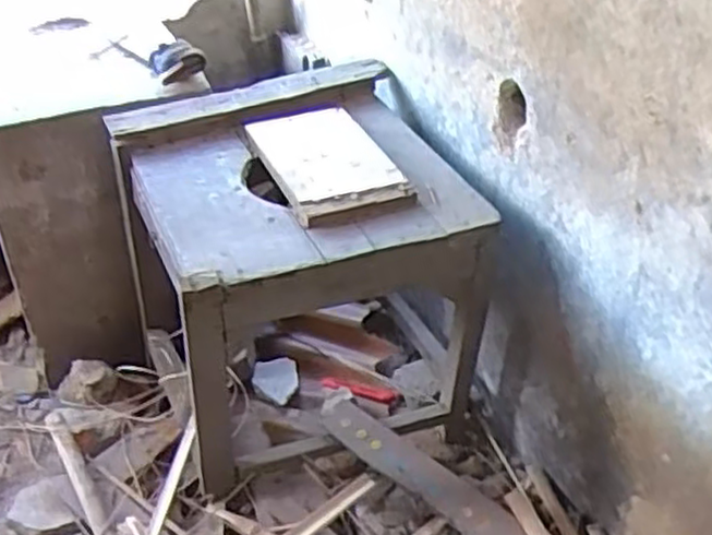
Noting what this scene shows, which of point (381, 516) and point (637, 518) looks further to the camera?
point (381, 516)

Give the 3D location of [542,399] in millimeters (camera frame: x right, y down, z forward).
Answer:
(266, 188, 1198)

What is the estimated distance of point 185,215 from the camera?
3.455 ft

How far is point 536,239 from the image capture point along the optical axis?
1.097 metres

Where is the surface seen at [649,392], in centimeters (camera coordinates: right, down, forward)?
(34.0, 14.5, 97.9)

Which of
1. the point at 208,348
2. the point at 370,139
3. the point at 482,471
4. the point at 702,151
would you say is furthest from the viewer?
the point at 482,471

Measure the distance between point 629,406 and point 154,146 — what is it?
0.728m

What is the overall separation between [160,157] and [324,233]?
0.958 feet

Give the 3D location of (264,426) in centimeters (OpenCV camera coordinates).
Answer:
(-14.8, 25.5, 133.0)

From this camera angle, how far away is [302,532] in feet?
3.569

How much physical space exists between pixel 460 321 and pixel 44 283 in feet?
2.211

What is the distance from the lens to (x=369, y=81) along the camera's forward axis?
131.9cm

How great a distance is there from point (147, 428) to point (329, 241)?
44.7 centimetres

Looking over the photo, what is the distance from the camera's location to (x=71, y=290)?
1.332 m

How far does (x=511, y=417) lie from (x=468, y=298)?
25.8 cm

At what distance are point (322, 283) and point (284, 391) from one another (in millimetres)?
451

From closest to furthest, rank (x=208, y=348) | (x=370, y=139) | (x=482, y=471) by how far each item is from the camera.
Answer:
(x=208, y=348) < (x=370, y=139) < (x=482, y=471)

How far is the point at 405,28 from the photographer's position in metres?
1.248

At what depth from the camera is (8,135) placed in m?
1.201

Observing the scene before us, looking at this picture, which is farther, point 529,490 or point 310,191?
point 529,490

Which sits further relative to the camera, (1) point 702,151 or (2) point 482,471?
(2) point 482,471

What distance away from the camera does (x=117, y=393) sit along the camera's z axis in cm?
133.5

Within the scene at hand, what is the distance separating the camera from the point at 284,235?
101.7 centimetres
